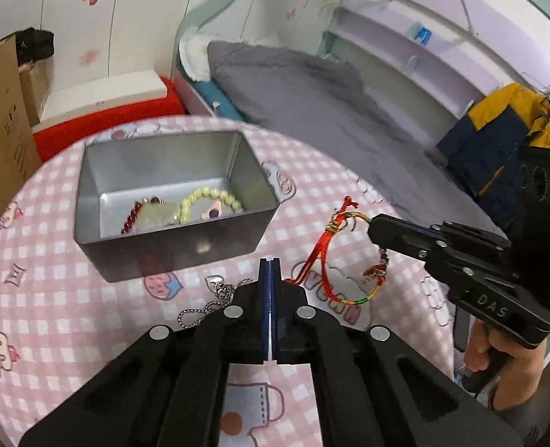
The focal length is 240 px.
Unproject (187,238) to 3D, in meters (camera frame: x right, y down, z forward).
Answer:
(-0.057, 0.010, 0.148)

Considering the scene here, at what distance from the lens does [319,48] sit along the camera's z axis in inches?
58.45

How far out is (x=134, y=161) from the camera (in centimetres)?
17.9

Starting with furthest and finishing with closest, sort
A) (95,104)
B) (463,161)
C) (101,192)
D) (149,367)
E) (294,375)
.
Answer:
(463,161), (95,104), (101,192), (294,375), (149,367)

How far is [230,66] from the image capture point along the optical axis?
0.898 meters

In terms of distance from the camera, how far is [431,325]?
228mm

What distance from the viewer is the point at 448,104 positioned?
99.8 centimetres

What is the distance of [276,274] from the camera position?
0.108 meters

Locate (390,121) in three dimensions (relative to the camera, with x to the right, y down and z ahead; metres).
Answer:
(0.655, -0.560, 1.128)

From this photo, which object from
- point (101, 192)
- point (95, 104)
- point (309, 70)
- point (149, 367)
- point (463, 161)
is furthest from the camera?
point (309, 70)

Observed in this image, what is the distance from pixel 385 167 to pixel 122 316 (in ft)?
2.930

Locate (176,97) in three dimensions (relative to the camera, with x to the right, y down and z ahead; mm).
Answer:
(-479, -608, 961)

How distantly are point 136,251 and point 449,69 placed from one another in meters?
1.643

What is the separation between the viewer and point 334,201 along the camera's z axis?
0.296m

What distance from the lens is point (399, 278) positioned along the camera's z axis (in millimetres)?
256

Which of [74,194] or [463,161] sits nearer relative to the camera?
[74,194]

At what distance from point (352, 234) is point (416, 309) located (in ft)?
0.414

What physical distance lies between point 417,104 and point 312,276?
5.007 feet

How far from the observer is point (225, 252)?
0.190m

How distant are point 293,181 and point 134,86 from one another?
3.449 feet

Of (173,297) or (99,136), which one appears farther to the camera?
(99,136)

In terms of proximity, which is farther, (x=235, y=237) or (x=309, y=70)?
(x=309, y=70)

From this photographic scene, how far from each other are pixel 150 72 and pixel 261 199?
1.263 meters
